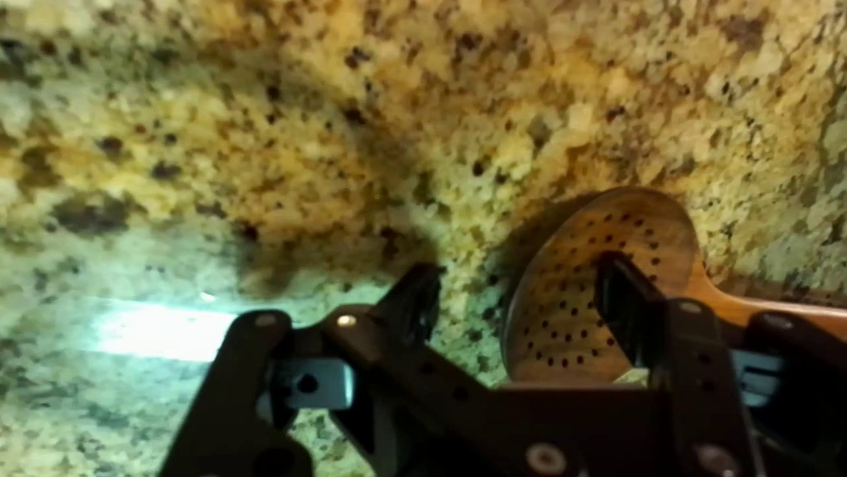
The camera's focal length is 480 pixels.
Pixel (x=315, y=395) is forty-two millimetres above the countertop.
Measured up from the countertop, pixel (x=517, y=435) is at eighty-two millimetres.
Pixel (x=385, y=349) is fifty-one millimetres above the countertop.
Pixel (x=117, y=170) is zero millimetres above the countertop.
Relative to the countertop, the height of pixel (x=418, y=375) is sixty-two millimetres.
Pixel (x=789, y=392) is seventy-nine millimetres above the countertop.
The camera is one hundred twenty-eight millimetres above the countertop.
